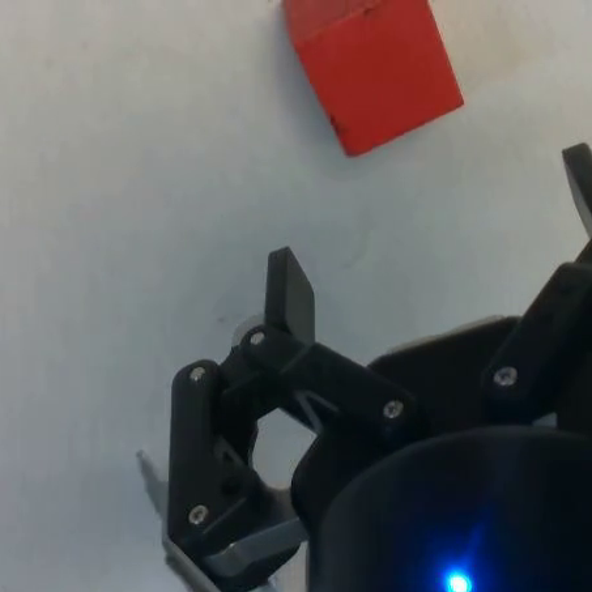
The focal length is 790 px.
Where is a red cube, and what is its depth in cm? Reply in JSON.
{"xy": [370, 68], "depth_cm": 28.3}
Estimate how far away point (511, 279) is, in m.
0.411
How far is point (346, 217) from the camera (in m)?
0.376
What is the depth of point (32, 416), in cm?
42.8
